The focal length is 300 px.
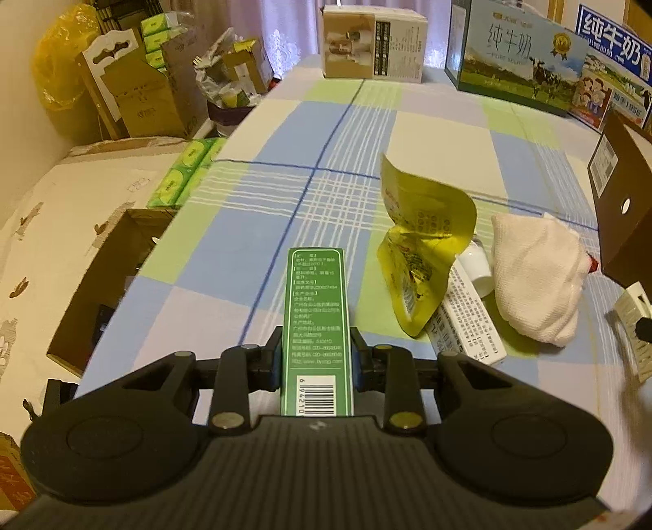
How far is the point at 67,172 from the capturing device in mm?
926

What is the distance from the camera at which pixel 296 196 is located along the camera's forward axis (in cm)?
29.7

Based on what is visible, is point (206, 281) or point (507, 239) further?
point (206, 281)

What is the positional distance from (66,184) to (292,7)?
4.235ft

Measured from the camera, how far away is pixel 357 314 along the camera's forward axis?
217mm

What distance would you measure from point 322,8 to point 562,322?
0.604 m

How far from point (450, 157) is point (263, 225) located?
0.783 ft

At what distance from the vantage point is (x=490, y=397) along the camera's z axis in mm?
62

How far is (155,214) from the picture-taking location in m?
0.532

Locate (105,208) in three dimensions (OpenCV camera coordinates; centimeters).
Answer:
(-63.6, -15.3, 74.1)

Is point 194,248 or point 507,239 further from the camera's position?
point 194,248

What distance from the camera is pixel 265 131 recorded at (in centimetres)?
38.0

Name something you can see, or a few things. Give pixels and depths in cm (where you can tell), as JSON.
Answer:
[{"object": "long white box", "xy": [469, 325], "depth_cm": 16.3}, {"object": "floor", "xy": [51, 251]}, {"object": "checked tablecloth", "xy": [252, 228], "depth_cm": 27.3}, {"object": "yellow pouch", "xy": [424, 244], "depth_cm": 15.3}, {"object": "beige carton", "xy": [371, 41], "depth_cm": 42.1}, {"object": "long green box", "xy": [317, 293], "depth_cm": 14.1}]

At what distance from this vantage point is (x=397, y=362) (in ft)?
0.299

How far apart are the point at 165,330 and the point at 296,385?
14.9 cm

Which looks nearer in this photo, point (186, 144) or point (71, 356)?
point (71, 356)

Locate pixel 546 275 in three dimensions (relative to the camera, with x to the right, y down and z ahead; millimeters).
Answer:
(154, 10, 163)

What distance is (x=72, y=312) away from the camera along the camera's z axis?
15.74 inches
